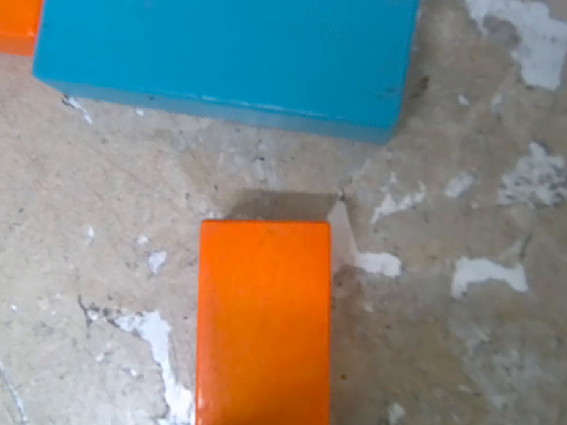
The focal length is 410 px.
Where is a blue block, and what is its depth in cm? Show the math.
Pixel: (270, 49)
Endpoints: (42, 11), (408, 64)
Size in the image = √((408 - 42)² + (64 - 11)²) = 370 px
Actual size ≈ 8.9 cm
Depth = focal length × actual size / size in the image = 410 × 8.9 / 370 = 9.9 cm
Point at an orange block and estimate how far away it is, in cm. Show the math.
Pixel: (262, 339)
Endpoints: (196, 409), (328, 410)
Size in the image = √((328 - 196)² + (410 - 409)²) = 132 px
Actual size ≈ 2.8 cm
Depth = focal length × actual size / size in the image = 410 × 2.8 / 132 = 8.7 cm
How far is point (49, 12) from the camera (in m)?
0.103
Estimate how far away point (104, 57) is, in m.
0.100
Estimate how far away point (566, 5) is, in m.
0.093
